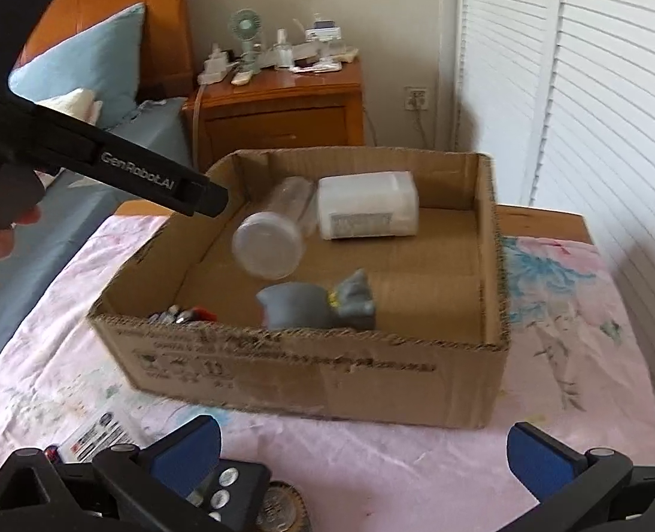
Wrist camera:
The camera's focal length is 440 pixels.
What's the range from the camera to pixel (487, 215)? Tell me briefly.
=> 0.326 m or so.
What's the range from the camera to the box near (321, 364)? Tell me briefly.
=> About 0.231 m.
I want to know how far the pink floral cloth near (579, 340) is from the camera. Tell me briefly.
=> 0.289 m or so.
Pixel (467, 93): more than 0.6 m from the lens or not?
=> Yep.
Please report the distance between the lens and the round tin near (279, 514). Tell me briefly.
=> Roughly 0.211 m.
Report the depth value at the black remote near (232, 493). Tell me briefly.
=> 0.212 m from the camera.
ok so the labelled flat case near (97, 436) and pixel (167, 508), which one is further away from the camera in this shot
Tell me briefly.
=> The labelled flat case near (97, 436) is further away.
